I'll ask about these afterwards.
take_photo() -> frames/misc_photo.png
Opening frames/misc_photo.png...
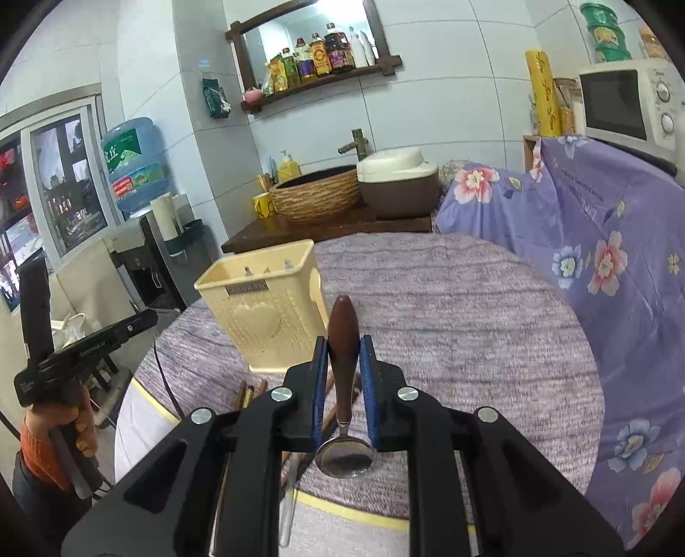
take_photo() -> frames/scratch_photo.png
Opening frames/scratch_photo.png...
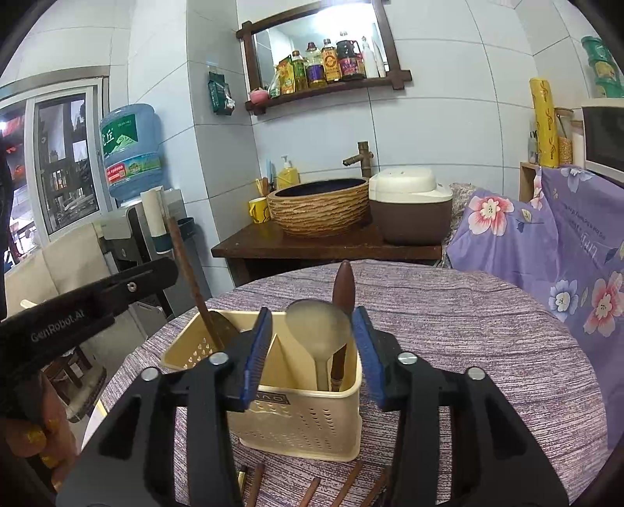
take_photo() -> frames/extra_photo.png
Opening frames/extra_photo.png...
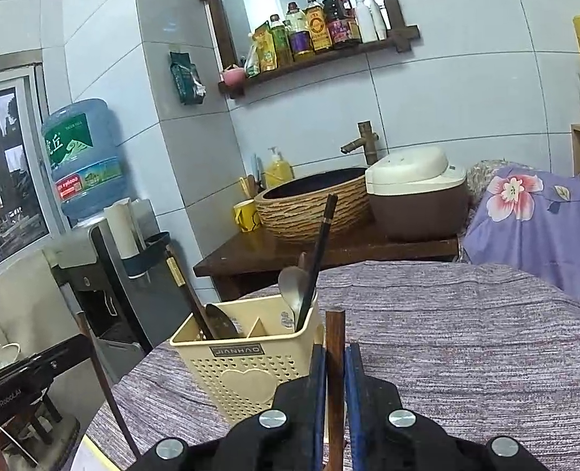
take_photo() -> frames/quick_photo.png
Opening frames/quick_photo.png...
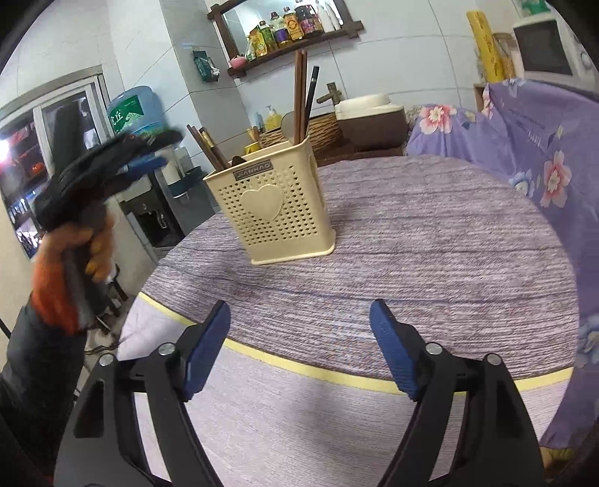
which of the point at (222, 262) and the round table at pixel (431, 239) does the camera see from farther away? The point at (222, 262).
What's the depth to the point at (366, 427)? 124 millimeters.
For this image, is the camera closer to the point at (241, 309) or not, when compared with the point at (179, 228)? Yes.
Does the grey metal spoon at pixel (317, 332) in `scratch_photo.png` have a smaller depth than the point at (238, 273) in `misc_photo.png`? Yes.
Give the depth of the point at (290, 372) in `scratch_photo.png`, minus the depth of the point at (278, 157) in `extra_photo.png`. -1057 millimeters.
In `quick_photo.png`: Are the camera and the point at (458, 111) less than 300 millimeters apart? No.
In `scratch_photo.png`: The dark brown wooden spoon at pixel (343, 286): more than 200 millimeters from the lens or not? No.
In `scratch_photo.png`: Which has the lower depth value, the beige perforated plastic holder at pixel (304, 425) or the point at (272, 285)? The beige perforated plastic holder at pixel (304, 425).
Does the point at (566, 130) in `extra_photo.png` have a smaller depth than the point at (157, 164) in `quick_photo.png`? No.
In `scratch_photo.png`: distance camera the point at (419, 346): 294 millimeters.
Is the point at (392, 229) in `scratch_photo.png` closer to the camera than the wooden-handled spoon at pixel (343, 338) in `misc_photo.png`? No.
